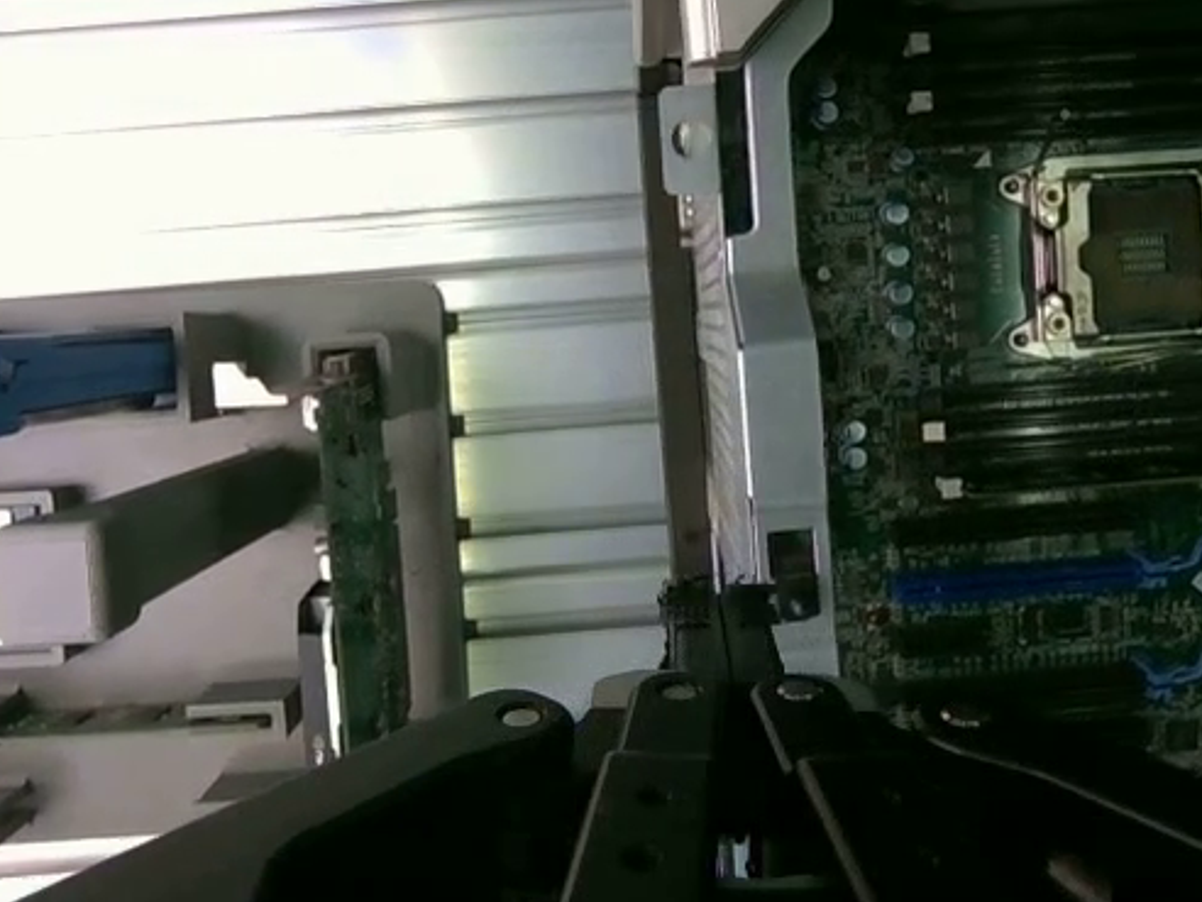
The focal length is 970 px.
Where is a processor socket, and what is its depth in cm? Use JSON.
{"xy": [1142, 238], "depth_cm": 35.1}
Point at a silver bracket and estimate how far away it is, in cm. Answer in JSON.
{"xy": [685, 108], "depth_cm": 21.6}
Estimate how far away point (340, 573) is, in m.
0.292
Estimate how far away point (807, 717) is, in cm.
10.5
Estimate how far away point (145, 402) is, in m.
0.319
